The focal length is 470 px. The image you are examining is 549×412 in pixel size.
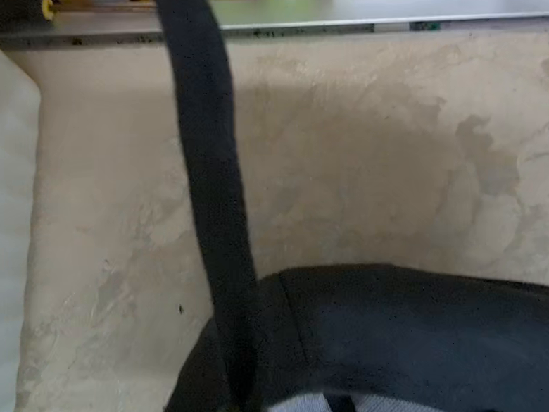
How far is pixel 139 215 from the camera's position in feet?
0.88

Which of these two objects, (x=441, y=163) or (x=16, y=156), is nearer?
(x=16, y=156)

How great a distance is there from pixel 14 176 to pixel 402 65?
0.23 metres

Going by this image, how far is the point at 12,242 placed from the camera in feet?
0.82

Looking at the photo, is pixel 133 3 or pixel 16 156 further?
pixel 133 3

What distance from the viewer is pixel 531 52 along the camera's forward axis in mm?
281

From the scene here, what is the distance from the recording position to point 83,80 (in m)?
0.27

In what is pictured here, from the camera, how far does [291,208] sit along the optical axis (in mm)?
271

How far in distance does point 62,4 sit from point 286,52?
14.4cm

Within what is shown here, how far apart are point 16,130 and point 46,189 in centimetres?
3.6

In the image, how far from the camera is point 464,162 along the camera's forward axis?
0.28 m

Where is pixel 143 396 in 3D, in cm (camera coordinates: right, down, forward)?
(-7.1, 9.4, 26.4)

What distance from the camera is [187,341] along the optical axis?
26.5 centimetres

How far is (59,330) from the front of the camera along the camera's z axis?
26.4 centimetres

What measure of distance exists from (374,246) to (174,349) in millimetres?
122

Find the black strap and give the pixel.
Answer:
[211,169]

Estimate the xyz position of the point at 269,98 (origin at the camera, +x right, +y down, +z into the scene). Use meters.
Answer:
(-0.004, -0.060, 0.275)
